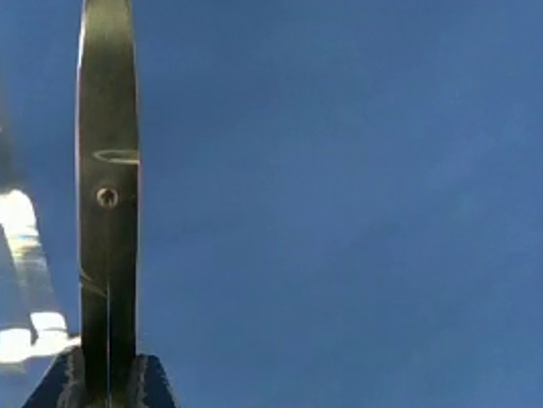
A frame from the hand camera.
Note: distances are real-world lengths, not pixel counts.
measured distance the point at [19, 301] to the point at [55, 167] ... 1.8 inches
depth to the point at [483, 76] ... 10.9 inches
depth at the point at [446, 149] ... 11.0 inches
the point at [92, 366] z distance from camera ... 5.1 inches
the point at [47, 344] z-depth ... 10.1 inches
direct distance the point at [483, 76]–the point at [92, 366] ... 7.4 inches
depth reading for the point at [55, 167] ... 9.5 inches
